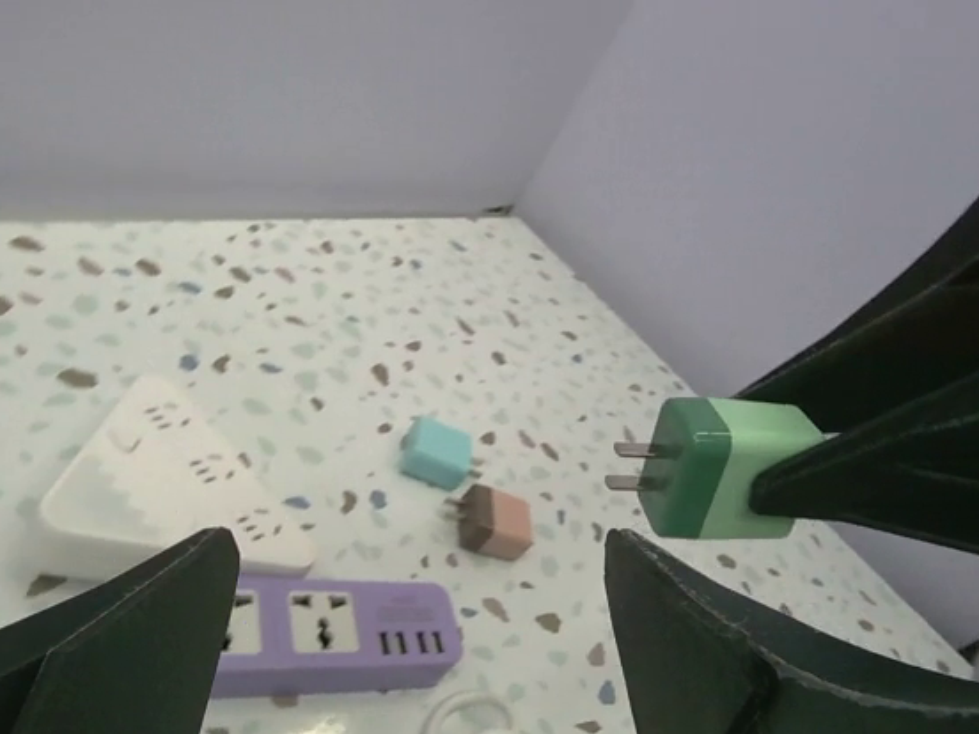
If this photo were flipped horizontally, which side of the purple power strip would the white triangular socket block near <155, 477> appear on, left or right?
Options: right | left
right

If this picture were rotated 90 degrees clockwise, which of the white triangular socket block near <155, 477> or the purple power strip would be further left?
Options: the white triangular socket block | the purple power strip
the purple power strip

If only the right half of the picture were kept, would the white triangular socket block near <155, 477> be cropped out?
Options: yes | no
yes

